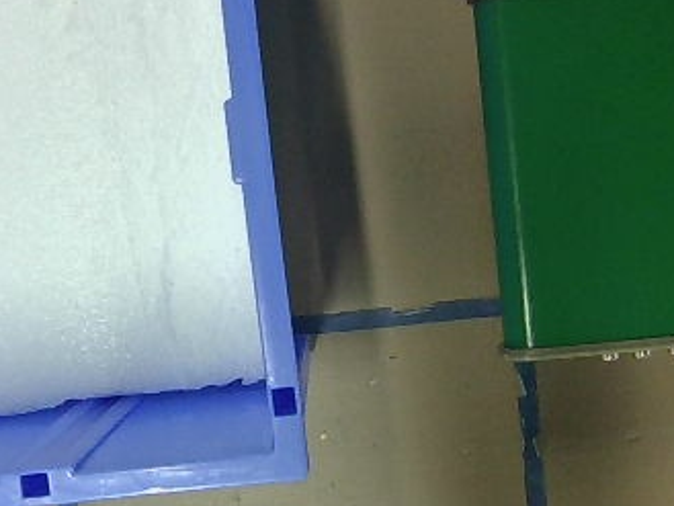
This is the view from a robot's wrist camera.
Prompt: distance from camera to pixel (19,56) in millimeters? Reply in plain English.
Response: Looking through the camera, pixel (19,56) is about 437mm away.

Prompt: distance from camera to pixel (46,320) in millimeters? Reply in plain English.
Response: Looking through the camera, pixel (46,320) is about 441mm away.

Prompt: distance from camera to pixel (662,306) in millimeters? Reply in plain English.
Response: Looking through the camera, pixel (662,306) is about 414mm away.

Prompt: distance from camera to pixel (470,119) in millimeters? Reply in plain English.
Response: Looking through the camera, pixel (470,119) is about 471mm away.

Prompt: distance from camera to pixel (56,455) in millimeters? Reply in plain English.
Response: Looking through the camera, pixel (56,455) is about 360mm away.

